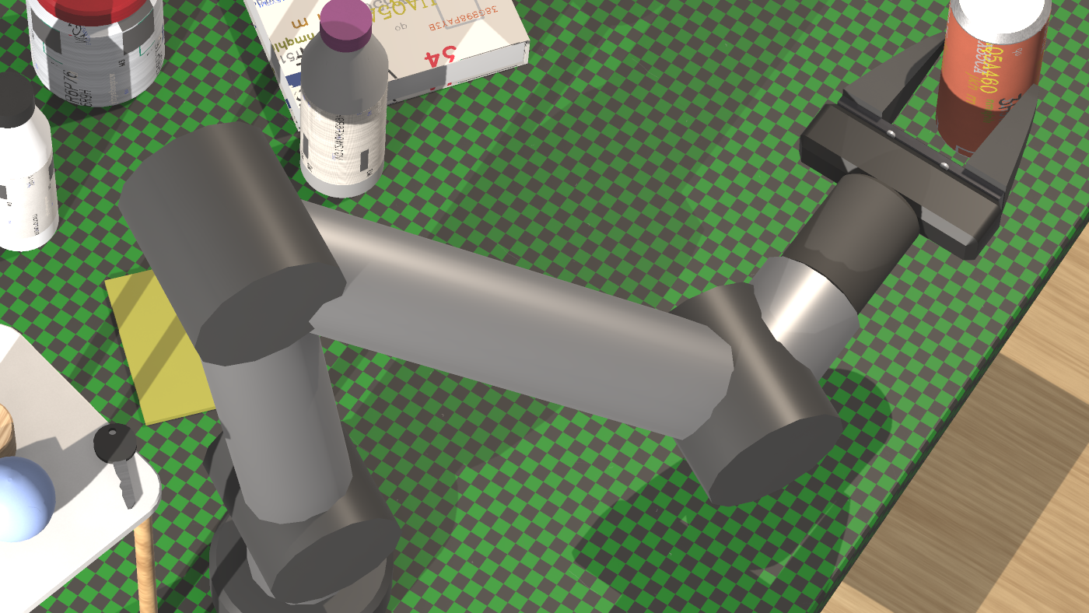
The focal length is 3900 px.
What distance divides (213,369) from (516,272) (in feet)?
0.516

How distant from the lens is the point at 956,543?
300.7cm

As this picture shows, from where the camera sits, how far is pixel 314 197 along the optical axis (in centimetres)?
235.4

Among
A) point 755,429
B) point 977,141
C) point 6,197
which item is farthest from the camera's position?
point 6,197

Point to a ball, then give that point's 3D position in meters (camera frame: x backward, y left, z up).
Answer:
[24,499], at (-1.913, 0.255, -0.095)

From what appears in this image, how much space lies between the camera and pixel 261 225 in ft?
5.963

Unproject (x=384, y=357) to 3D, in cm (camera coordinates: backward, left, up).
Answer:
(-230.4, 9.5, -3.0)

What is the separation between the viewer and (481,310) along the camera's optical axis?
1.898 m

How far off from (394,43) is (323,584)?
0.399 meters

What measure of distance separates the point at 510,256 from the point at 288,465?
360 mm

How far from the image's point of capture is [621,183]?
237.2 centimetres

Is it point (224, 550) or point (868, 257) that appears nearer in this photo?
point (868, 257)

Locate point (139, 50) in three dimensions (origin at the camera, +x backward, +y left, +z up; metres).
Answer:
(-2.335, 0.243, 0.154)

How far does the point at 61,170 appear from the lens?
2.353m

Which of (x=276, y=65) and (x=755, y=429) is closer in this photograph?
(x=755, y=429)

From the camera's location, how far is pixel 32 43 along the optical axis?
7.726 feet

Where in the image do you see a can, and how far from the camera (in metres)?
[987,65], 2.058 metres

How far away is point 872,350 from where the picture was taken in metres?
2.326

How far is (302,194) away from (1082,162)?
480 millimetres
